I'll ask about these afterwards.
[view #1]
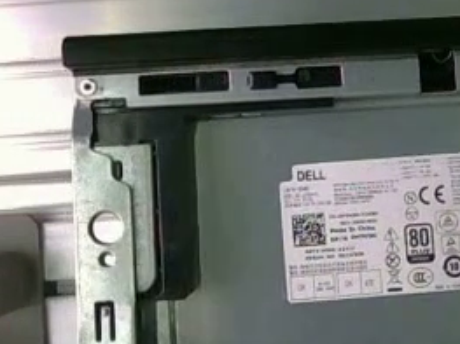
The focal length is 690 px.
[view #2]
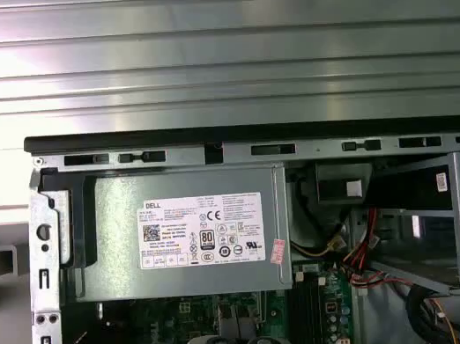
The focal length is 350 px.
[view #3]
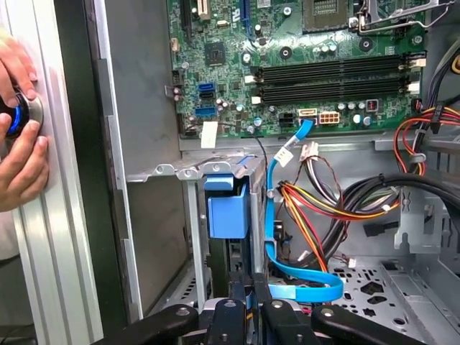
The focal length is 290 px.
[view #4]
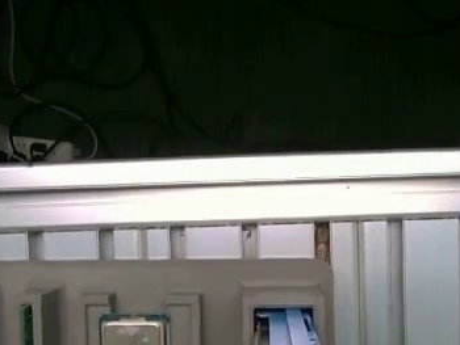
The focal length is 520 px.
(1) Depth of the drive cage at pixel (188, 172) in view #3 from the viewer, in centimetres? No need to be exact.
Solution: 18 centimeters
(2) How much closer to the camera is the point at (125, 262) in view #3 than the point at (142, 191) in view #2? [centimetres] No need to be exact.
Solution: 3 centimeters
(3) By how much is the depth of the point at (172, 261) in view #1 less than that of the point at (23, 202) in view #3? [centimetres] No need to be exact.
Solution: 17 centimeters
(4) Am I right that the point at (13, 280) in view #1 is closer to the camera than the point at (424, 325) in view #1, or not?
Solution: no
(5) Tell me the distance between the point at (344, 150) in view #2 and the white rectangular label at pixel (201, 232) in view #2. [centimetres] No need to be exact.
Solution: 10 centimeters
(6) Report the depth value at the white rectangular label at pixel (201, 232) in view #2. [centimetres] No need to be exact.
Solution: 21 centimeters
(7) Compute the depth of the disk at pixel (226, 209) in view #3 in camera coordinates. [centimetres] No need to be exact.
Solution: 17 centimeters
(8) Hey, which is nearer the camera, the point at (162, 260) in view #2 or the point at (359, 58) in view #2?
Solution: the point at (162, 260) in view #2
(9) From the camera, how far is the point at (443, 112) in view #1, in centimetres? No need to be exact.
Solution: 21 centimeters
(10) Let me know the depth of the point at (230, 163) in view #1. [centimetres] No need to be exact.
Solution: 22 centimeters
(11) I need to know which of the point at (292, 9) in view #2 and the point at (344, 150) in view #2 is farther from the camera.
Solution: the point at (292, 9) in view #2
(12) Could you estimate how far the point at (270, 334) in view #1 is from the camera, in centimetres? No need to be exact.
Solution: 21 centimeters
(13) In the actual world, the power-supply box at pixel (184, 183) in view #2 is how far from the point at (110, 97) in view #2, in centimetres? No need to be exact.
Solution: 21 centimeters
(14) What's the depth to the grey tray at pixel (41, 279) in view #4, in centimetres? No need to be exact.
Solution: 29 centimeters
